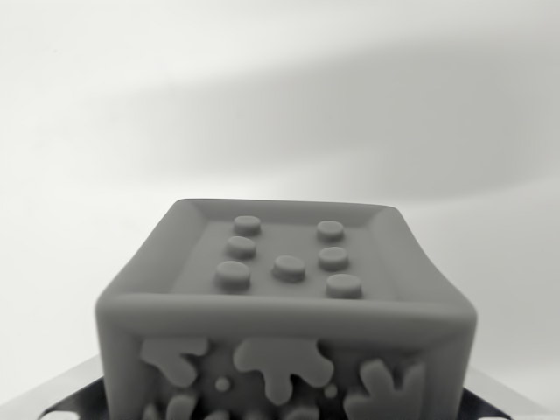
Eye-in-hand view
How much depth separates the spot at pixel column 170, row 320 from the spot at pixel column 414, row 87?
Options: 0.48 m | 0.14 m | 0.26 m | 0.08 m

0.14 m

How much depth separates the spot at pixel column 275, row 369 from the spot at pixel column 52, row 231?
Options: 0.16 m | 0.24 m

0.16 m

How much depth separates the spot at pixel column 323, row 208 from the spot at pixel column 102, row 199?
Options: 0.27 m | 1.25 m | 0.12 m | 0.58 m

0.12 m

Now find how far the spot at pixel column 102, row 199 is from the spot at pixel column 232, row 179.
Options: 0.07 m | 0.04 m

0.07 m

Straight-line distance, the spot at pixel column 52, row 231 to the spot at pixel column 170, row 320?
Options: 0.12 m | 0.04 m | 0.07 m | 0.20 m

0.20 m

